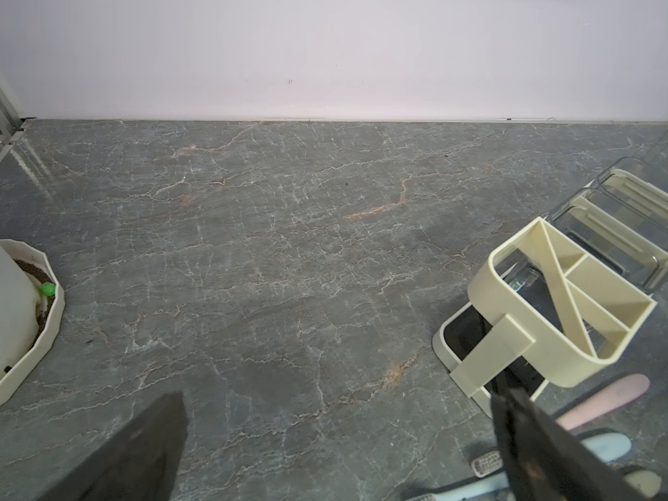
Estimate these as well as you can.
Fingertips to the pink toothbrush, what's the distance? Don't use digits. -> thirty-two centimetres
